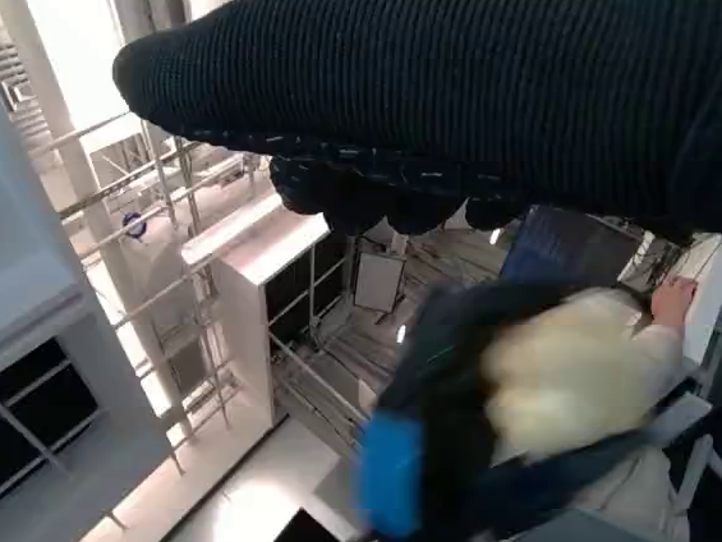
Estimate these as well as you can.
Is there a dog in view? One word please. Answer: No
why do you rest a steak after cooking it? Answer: Resting lets the juices settle back into the meat so fewer run out when you cut it.
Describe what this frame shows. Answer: A tilted, partly blurred indoor view with a dark ribbed knit shape across the top, a blurry person with light hair at lower right, and white structures with railings on the left.
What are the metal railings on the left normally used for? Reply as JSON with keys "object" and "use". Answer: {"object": "metal railings", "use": "keeping people from falling off an edge"}
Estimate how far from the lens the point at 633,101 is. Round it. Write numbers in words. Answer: Five centimetres
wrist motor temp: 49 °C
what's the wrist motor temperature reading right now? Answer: The wrist motor is at 49 °C.
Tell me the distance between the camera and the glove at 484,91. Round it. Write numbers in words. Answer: Six centimetres
